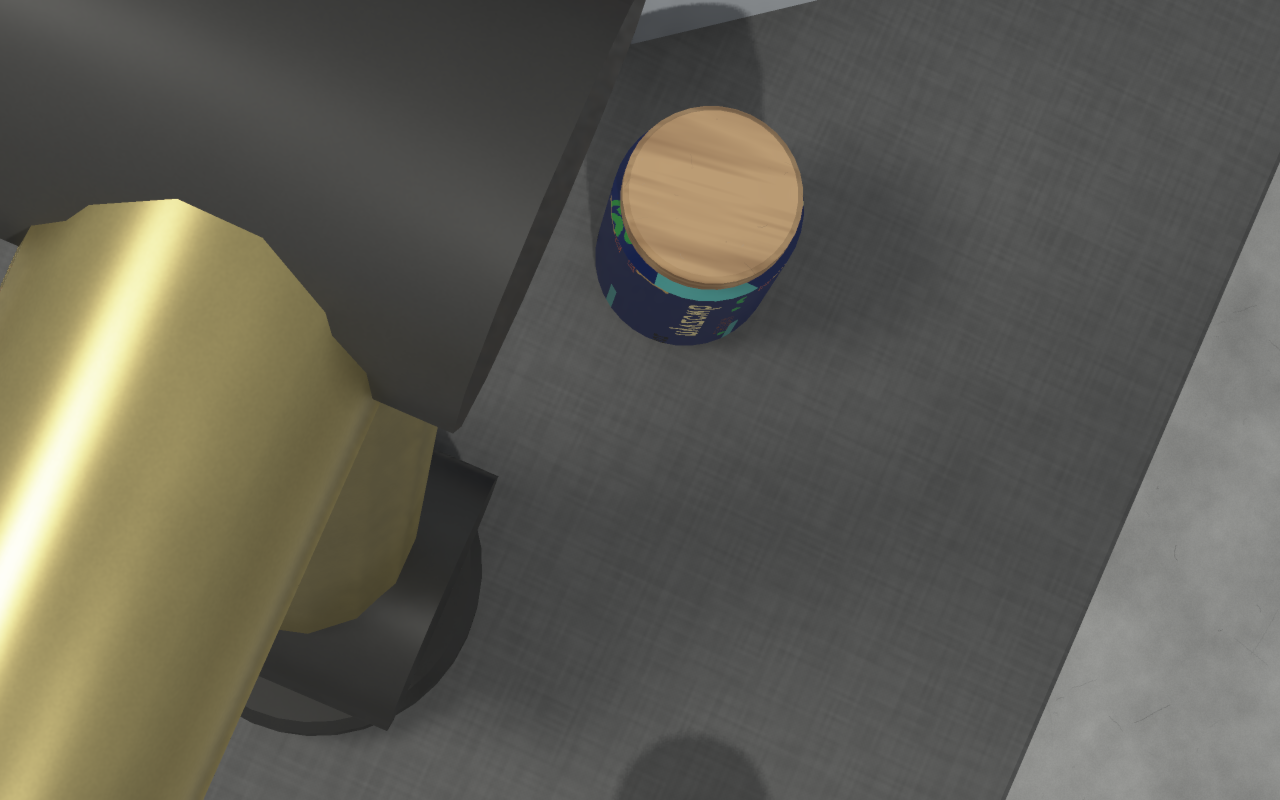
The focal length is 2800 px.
[request] hey which is further back, the point at column 296, row 27 or the point at column 1259, row 511
[reply] The point at column 1259, row 511.
[request] hey which is further back, the point at column 328, row 532 or the jar at column 698, row 225
[reply] The jar at column 698, row 225.
[request] hey which is further back, the point at column 261, row 502 or the point at column 1240, row 13
[reply] The point at column 1240, row 13.
[request] Give an estimate of the distance between the point at column 1240, row 13 and the point at column 1046, row 189.
[reply] ~10.4 centimetres.
[request] distance from camera to the point at column 994, row 311?
[reply] ~105.1 centimetres.
[request] Can you tell if the point at column 1046, row 189 is more than 64 centimetres away from the camera?
[reply] Yes.
[request] Find the distance between the point at column 328, row 532 and the jar at column 698, row 225.
[reply] ~25.4 centimetres.
